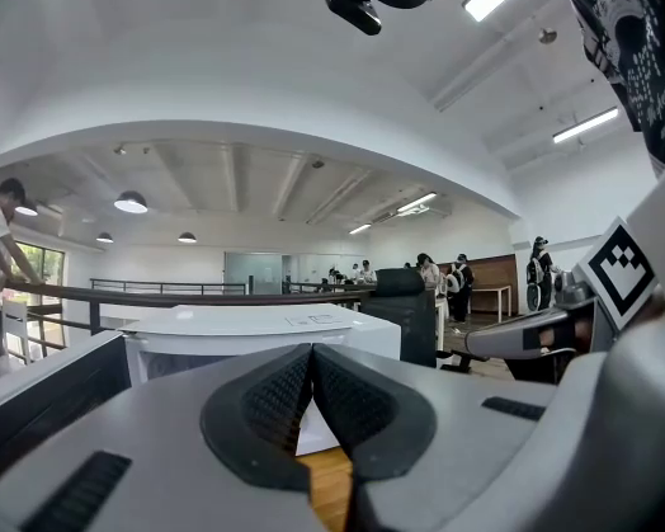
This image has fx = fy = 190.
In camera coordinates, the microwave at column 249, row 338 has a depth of 0.23 metres.
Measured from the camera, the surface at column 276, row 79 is 1.13 metres away.
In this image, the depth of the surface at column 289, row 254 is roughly 5.13 metres.
